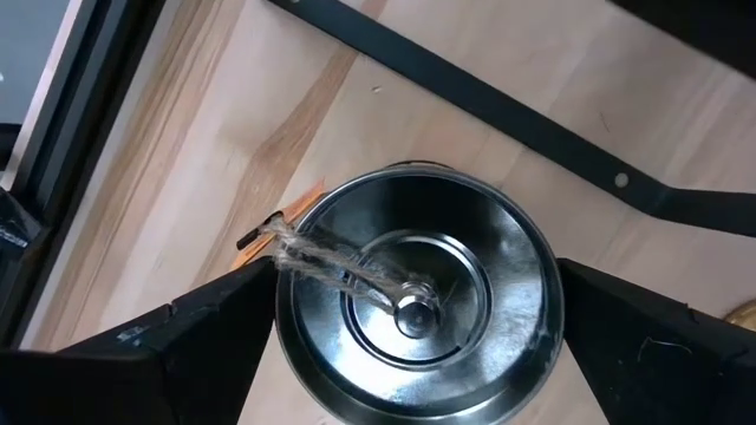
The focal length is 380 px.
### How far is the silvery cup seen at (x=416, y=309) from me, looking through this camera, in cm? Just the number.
9.3

